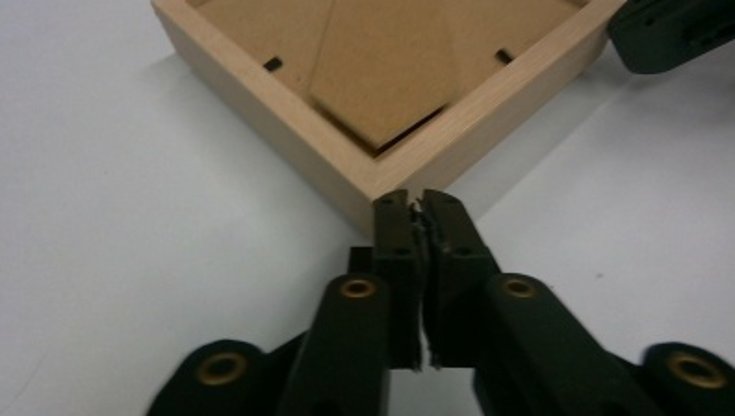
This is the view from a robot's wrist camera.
How far away from the viewer does the point at 21,366 sit? Tell me briefly. -> It's 4.4 inches away.
Where along the depth axis is the point at 440,114, counting from the camera? Tell me briefly. -> 4.7 inches.
Tell me the distance from the viewpoint to the point at 450,372. Tell me briefly. -> About 4.2 inches.
Can you measure the point at 21,366 to the point at 450,372? Tell me briefly. -> roughly 4.6 inches
Which lies at the greater depth: the point at 240,337 or the point at 225,208? Tell me briefly. -> It's the point at 225,208.
Is the point at 702,249 less than 2 inches from the camera? True or false? -> False.
Give me the range from the camera to the point at 646,227. Tell me briefly. -> 4.9 inches from the camera.
